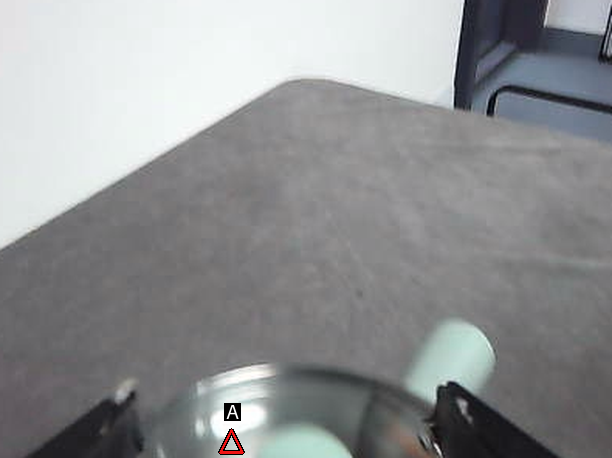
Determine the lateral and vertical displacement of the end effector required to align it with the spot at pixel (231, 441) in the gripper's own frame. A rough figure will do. To aim the arm at the spot at pixel (231, 441), jog it 23mm to the left and 100mm down.
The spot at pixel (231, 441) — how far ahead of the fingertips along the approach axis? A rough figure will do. Depth-wise, along the approach, the spot at pixel (231, 441) lies in front of the fingers by 125mm.
